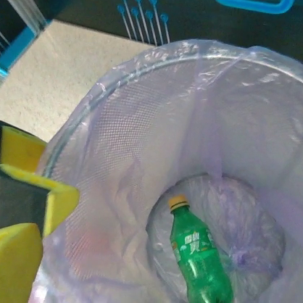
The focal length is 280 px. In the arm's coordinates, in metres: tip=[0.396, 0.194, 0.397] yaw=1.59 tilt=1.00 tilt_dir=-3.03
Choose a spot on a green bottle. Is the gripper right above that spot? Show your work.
Green bottle: pixel (200, 255)
Going straight down, the gripper lands at: (210, 282)
Gap right in the image ≈ -0.011 m
Gap up in the image ≈ 0.032 m
Image right, in the arm's axes = (cos(yaw), sin(yaw)) = (cos(1.59), sin(1.59)) = (-0.019, 1.000)
Image up, in the arm's axes = (-sin(yaw), cos(yaw)) = (-1.000, -0.019)
Move = gap right · image right + gap up · image up = -0.011 · (-0.019, 1.000) + 0.032 · (-1.000, -0.019) = (-0.032, -0.012) m
Target = tip + move = (0.396, 0.194) + (-0.032, -0.012) = (0.364, 0.182) m
Length of the move = √((-0.032)² + (-0.012)²) = 0.034 m
Lined up (within 0.02 m)? 0.034 ≥ 0.02, so no
